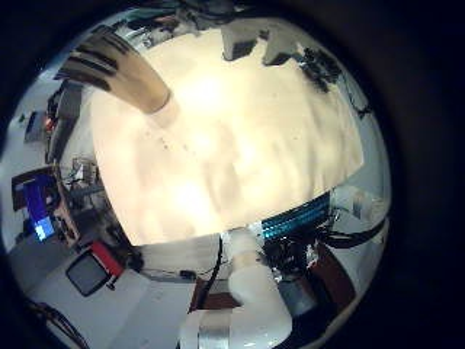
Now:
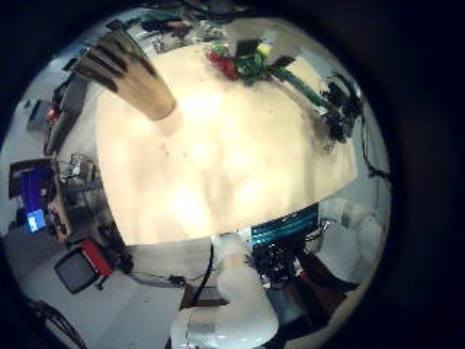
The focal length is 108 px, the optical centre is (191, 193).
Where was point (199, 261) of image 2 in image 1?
[209, 255]
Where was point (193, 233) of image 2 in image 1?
[201, 228]
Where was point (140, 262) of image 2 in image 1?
[150, 259]
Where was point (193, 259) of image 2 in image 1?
[205, 253]
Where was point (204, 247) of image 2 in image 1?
[214, 241]
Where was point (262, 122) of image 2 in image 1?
[265, 106]
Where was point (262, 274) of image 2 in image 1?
[273, 266]
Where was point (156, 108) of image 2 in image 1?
[150, 101]
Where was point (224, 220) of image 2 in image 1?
[232, 214]
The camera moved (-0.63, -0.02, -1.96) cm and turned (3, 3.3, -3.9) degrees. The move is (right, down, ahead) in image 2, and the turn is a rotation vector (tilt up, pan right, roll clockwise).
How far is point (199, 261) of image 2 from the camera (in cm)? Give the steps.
In image 1: (209, 255)
Lens distortion: too large to triangulate
Depth: about 116.5 cm
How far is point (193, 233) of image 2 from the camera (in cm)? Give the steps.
In image 1: (201, 228)
Lens distortion: small
Corrected for the turn = (201, 228) rotated by (-3, -3.3, 3.9) degrees = (192, 235)
Shift in y = 235 - 233 = 2 px, too small to triangulate
Depth: about 32.8 cm
